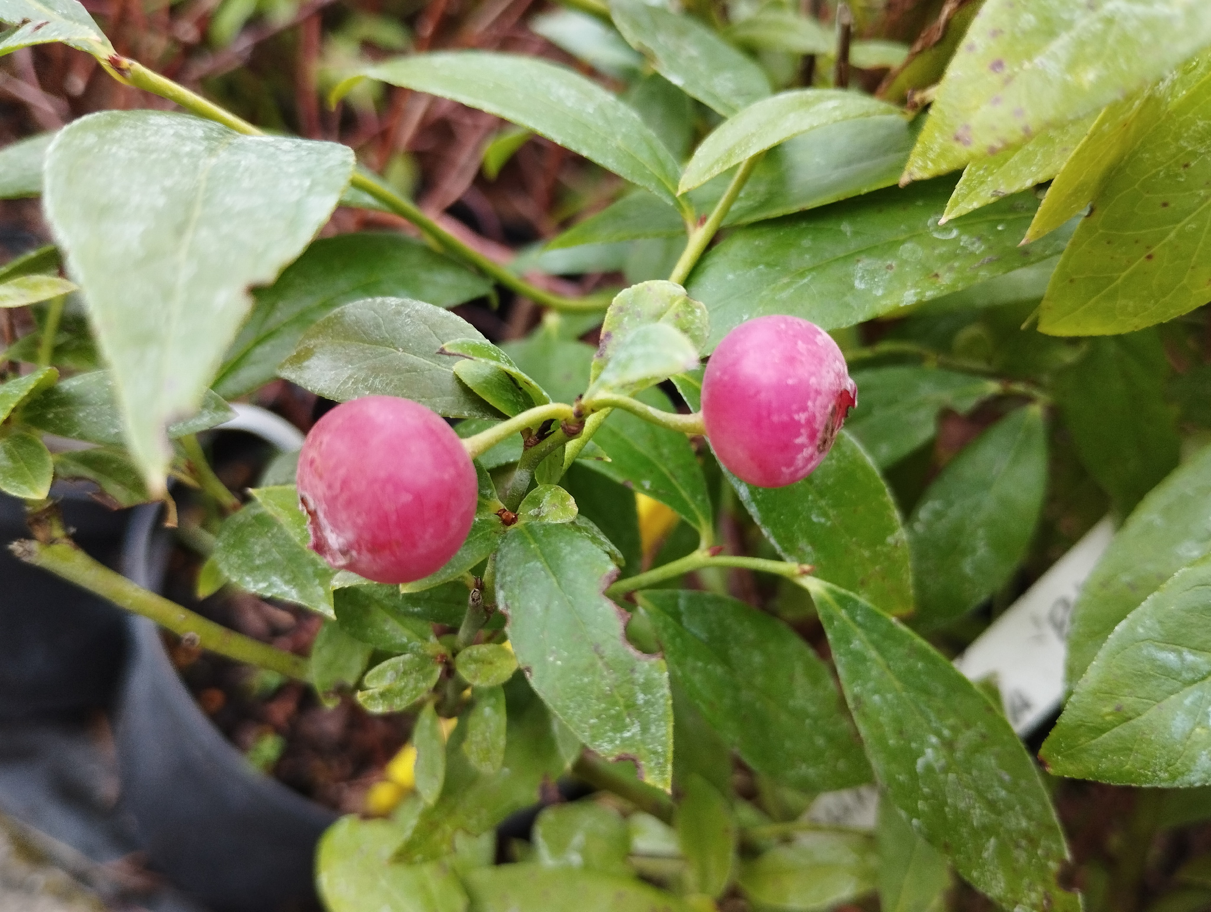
[request] Say the depth of the ripe pink blueberry near (385, 488).
1: 0.031 m
2: 0.066 m
[reply] 2
[request] the depth at the spot at (861, 137)?
1: 0.097 m
2: 0.069 m
[reply] 1
[request] depth of the twig near (154, 607)
1: 0.097 m
2: 0.739 m
3: 0.376 m
4: 0.191 m
[reply] 1
[request] Can you tell if the spot at (1162, 277) is closer to the camera than the white plastic label near (1005, 661)?
1: Yes
2: No
[reply] 1
[request] Estimate the distance that separates the ripe pink blueberry near (385, 488) and the white plastic label near (1005, 661).
1: 0.083 m
2: 0.120 m
[reply] 1
[request] Please determine how far apart the spot at (861, 137) and the twig near (154, 607) are.
1: 0.020 m
2: 0.039 m
3: 0.076 m
[reply] 3
